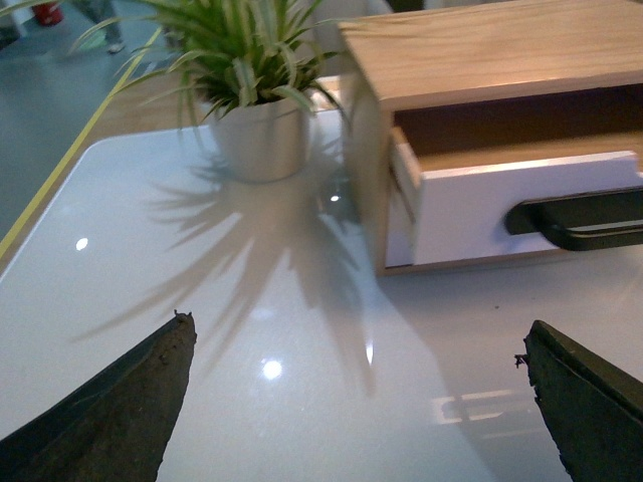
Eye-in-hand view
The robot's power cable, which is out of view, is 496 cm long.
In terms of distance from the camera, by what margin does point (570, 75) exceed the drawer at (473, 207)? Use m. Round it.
roughly 0.05 meters
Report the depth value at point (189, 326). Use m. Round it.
roughly 0.10 meters
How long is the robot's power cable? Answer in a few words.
496 cm
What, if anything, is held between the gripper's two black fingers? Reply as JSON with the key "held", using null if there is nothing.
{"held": null}
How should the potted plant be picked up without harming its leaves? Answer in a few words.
Grip the pot, keep it upright
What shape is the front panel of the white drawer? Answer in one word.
Rectangular
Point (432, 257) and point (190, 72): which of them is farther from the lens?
point (190, 72)
